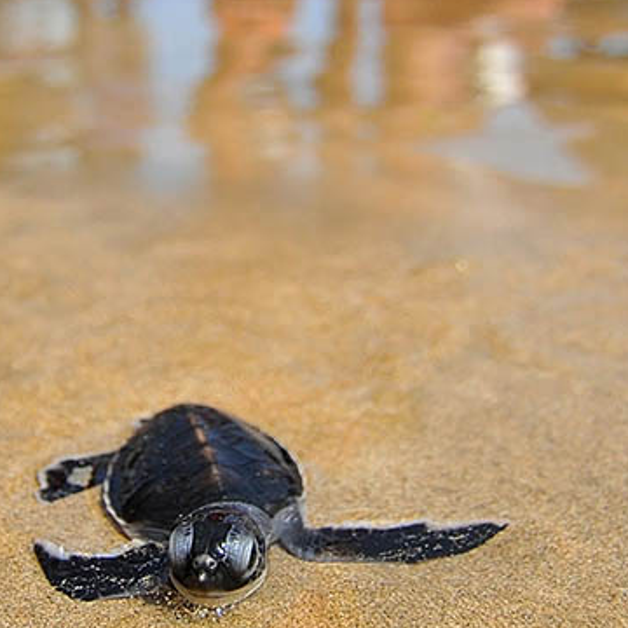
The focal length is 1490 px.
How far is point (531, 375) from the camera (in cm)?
33.4
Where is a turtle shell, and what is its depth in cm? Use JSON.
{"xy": [196, 470], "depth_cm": 29.4}
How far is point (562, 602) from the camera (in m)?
0.28
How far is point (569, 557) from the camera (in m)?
0.28
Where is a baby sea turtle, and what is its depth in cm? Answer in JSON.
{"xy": [215, 515], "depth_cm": 28.1}
